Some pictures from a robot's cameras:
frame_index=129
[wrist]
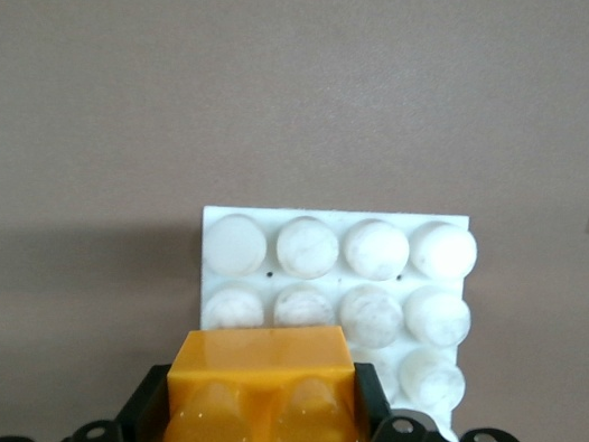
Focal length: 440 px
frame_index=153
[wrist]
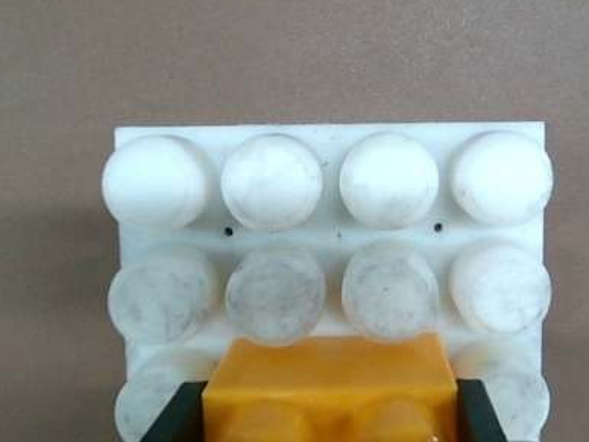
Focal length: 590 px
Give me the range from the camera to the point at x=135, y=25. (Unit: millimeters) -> 179 mm.
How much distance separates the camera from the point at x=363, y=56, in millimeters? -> 173 mm.
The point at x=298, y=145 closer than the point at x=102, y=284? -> Yes.
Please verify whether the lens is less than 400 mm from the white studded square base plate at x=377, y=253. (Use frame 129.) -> Yes.
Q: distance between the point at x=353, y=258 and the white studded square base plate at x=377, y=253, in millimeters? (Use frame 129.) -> 11 mm.
